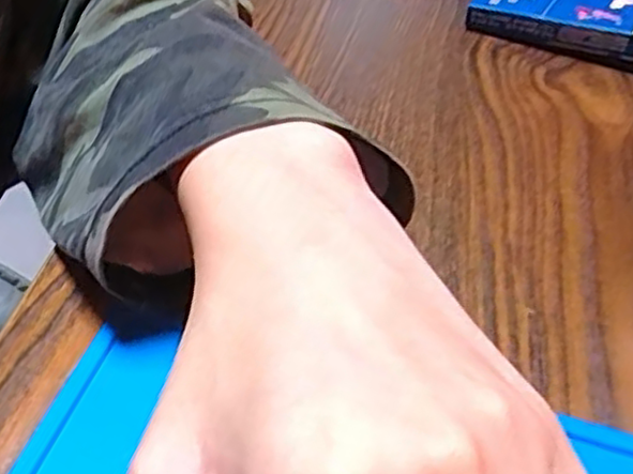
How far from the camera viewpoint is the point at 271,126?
195 millimetres

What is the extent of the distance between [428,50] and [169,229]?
6.83 inches

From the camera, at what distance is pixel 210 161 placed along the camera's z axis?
0.19 meters

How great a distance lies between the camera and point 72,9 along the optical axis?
296mm

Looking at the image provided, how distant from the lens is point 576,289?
259 millimetres

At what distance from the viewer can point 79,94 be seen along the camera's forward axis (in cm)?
24.6

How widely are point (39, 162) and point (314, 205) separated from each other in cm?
13.9

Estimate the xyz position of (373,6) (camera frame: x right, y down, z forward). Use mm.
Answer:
(28, -124, 409)

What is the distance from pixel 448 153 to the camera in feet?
1.01

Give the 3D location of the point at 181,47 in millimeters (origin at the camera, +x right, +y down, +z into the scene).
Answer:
(-43, -59, 228)

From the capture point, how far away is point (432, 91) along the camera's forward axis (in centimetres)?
33.9

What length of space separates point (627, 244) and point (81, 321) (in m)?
0.19

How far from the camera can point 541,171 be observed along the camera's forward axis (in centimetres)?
30.4

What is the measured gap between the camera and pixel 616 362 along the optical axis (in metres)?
0.24

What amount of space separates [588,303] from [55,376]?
0.17 m

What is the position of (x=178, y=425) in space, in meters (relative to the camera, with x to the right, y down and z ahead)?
(-0.030, 0.040, 0.153)
